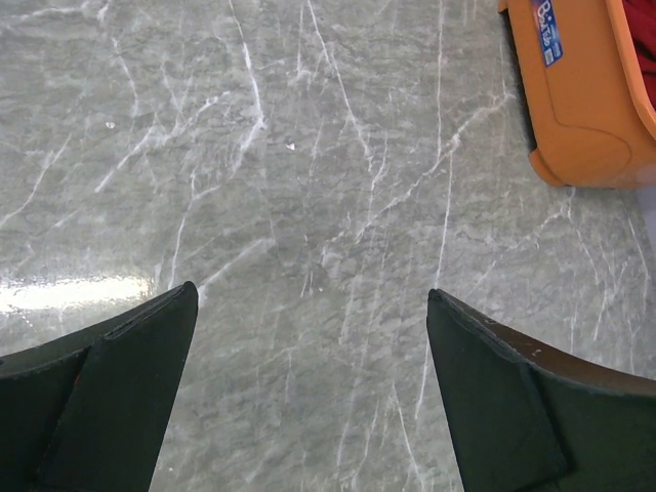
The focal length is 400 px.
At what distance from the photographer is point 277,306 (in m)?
0.40

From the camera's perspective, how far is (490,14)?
2.015 feet

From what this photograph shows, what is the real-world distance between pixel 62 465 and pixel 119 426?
0.76 inches

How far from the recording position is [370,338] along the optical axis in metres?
0.43

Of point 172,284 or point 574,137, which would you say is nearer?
point 172,284

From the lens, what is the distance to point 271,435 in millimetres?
373

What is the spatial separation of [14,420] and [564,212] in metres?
0.67

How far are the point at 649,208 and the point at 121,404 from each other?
83.5 cm

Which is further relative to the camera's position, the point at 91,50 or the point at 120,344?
the point at 91,50

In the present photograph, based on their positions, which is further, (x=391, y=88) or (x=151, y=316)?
(x=391, y=88)

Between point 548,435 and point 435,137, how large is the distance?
1.632ft

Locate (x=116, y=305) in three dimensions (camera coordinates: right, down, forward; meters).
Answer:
(-0.182, 0.050, 0.346)

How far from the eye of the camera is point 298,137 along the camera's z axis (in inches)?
17.54

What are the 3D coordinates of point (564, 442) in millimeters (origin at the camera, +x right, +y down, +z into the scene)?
(38, 31, 63)

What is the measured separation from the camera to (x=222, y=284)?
1.258ft

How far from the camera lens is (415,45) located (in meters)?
0.54

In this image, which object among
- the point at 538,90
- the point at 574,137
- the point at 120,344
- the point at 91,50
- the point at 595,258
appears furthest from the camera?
the point at 595,258

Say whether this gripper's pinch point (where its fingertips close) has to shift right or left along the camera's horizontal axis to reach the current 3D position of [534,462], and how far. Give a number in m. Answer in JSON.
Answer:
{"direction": "right", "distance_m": 0.045}

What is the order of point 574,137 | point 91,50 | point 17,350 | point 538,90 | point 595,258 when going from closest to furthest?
1. point 17,350
2. point 91,50
3. point 574,137
4. point 538,90
5. point 595,258

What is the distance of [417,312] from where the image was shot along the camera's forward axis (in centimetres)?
45.9

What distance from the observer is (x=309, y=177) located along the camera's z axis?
441 mm

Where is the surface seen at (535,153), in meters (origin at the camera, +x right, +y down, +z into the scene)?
(0.300, -0.137, 0.571)

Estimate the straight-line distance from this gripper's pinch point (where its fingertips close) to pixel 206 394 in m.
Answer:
0.26

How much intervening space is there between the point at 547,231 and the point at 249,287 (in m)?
0.43

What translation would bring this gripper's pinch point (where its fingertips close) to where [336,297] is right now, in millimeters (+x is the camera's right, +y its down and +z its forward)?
(17, 34, 275)

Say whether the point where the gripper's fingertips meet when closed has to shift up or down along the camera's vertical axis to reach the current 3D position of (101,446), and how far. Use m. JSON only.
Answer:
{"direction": "down", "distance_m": 0.026}

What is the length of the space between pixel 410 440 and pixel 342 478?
8.4 cm
